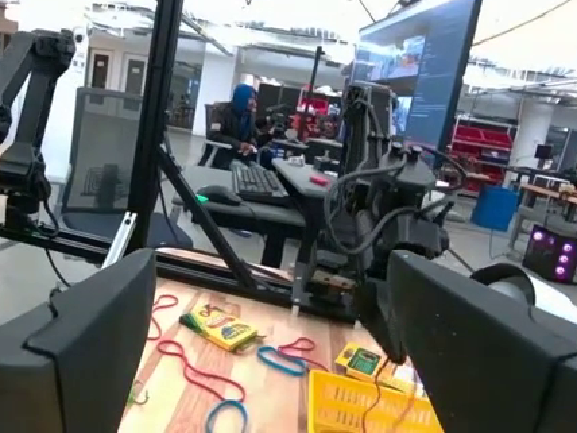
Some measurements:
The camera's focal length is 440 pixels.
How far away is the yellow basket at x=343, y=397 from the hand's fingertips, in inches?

Estimated at 17.6 in.

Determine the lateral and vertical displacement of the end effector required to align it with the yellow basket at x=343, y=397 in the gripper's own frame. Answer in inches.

Shift 4.5 in to the right and 12.9 in down.

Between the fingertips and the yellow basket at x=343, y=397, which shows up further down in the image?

The yellow basket at x=343, y=397 is further down in the image.

